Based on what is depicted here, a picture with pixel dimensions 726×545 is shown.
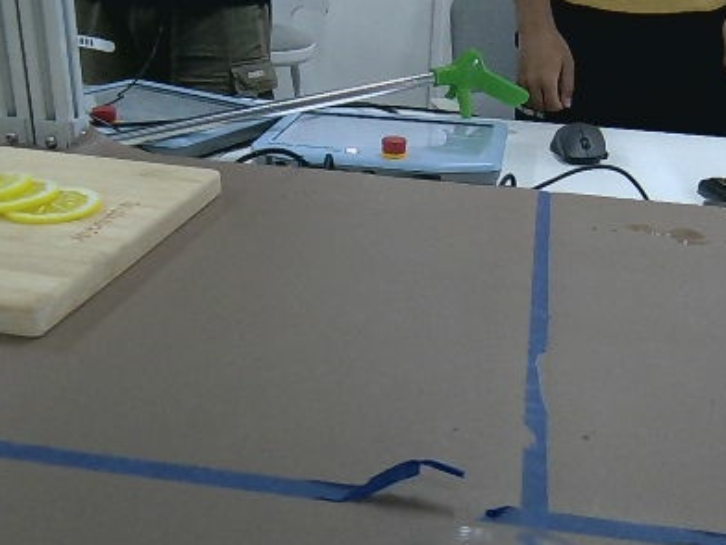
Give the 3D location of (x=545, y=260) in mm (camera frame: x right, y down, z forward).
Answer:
(115, -8, 535)

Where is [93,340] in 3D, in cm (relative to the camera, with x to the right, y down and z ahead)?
(-13.0, 3.3, 42.0)

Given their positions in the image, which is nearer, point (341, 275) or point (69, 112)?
point (341, 275)

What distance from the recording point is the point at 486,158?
1013 millimetres

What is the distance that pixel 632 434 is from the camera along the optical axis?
0.356m

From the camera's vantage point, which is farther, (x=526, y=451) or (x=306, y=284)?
(x=306, y=284)

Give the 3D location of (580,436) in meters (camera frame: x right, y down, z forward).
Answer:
(0.092, 0.069, 0.355)

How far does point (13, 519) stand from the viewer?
11.74 inches

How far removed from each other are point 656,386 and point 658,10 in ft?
3.224

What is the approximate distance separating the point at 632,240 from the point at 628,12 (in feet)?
2.574

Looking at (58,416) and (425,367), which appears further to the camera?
(425,367)

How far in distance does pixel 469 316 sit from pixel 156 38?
4.493 ft

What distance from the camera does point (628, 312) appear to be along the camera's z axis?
18.49 inches

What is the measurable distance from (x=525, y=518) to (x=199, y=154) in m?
0.837

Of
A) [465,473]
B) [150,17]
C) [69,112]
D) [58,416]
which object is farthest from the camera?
[150,17]

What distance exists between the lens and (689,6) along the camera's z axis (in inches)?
48.08

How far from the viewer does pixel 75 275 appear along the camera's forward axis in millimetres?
446

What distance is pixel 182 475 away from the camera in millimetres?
324

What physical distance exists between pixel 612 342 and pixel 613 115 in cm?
96.3

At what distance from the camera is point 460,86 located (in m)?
1.175

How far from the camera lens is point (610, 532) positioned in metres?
0.298

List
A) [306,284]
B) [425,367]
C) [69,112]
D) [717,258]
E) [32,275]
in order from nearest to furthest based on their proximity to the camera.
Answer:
[425,367] → [32,275] → [306,284] → [717,258] → [69,112]

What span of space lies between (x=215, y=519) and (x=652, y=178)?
2.966ft
